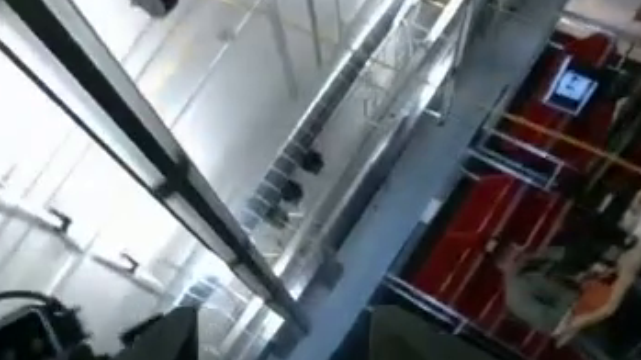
### Which of pixel x=10, y=195 and pixel x=296, y=215 is at the front, depth-wise?
Pixel x=10, y=195 is the nearer one.

### Is pixel x=37, y=193 more in the foreground than pixel x=281, y=166? Write 1 for yes and 0 for no.
1

### Pixel x=241, y=168 is how far from the camera?
Depth: 3.94 meters.

### What is the Euclidean distance between pixel x=572, y=316 and pixel x=10, y=195?
About 2.36 meters, straight-line.

### Work out how far pixel x=572, y=316 is from the camera's viewpoint.
Roughly 2.54 meters.

### How far would I have to move to get from pixel x=281, y=166 to pixel x=283, y=234 in a straight line?
Just about 0.75 meters.

